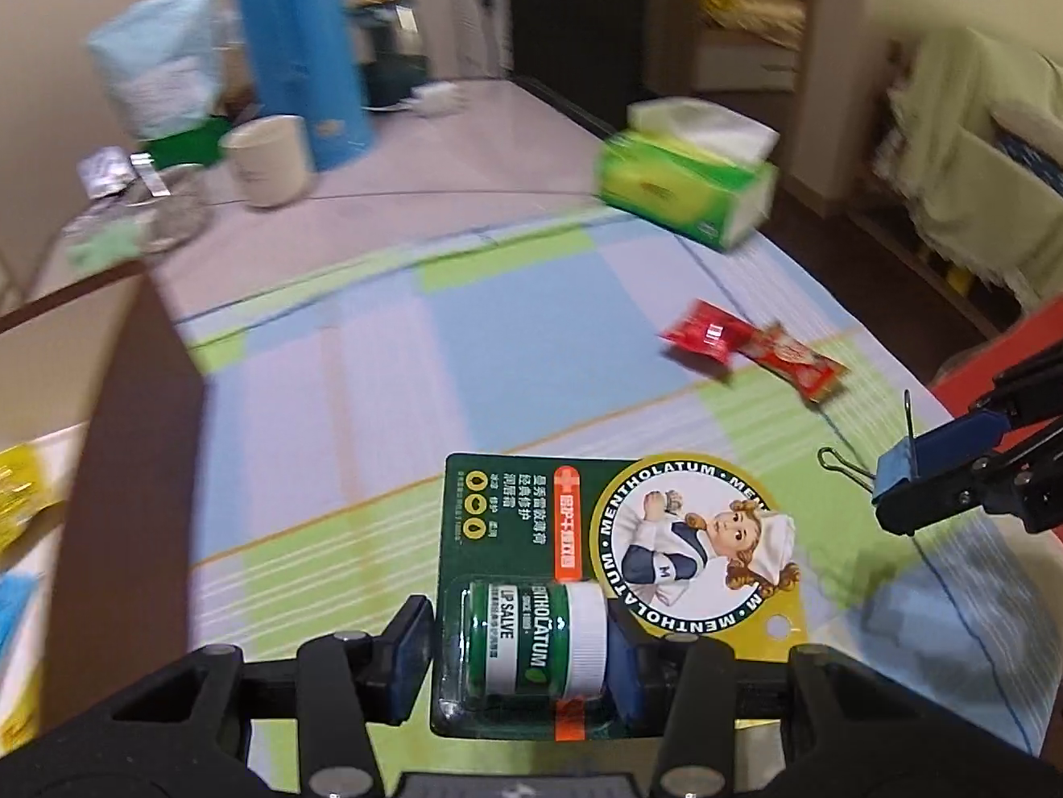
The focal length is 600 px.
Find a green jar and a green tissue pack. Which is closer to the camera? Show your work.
Green jar: at (530, 637), depth ≈ 13.3 cm
Green tissue pack: at (687, 189), depth ≈ 45.0 cm
Compare the depths: 13.3 < 45.0
Closer to the camera: green jar
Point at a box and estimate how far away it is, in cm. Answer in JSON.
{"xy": [123, 583], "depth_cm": 23.0}
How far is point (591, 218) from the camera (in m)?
0.510
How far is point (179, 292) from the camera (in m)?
0.496
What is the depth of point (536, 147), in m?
0.627
